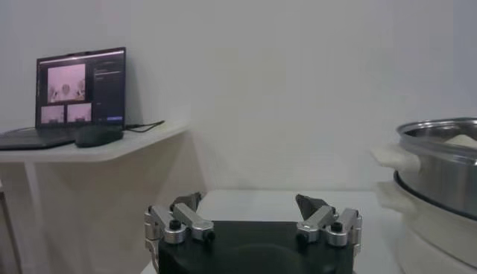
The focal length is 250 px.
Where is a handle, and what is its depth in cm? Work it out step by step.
Position in the image: (391, 156)
Edges: (371, 149), (420, 164)
Size in the image = √((420 − 371)² + (164 − 149)²) = 51 px
Physical size ≈ 6.5 cm
Depth = focal length × physical size / size in the image = 250 × 6.5 / 51 = 31.9 cm
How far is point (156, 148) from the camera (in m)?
0.79
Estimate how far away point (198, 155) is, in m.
0.76
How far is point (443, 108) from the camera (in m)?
0.60
